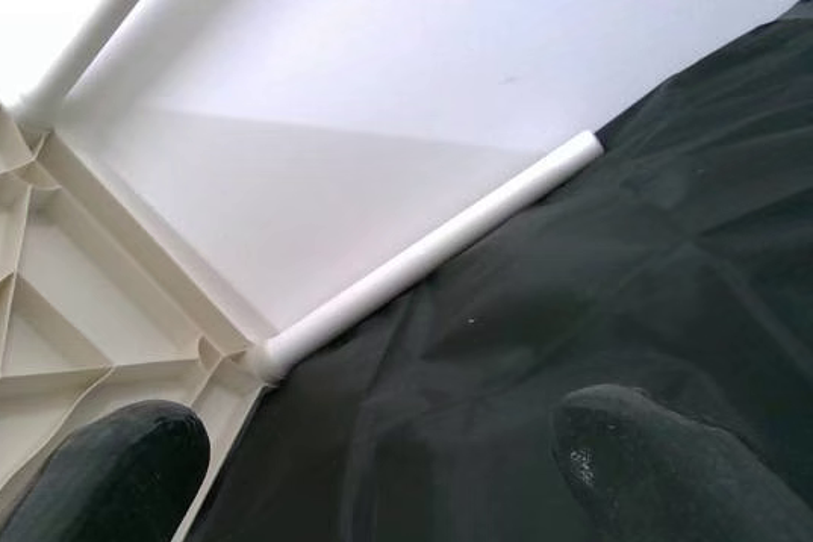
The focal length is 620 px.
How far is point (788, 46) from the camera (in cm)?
43.7
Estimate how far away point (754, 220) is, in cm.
26.3
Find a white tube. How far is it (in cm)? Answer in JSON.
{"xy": [273, 356], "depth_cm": 68.9}
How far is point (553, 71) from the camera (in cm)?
54.3
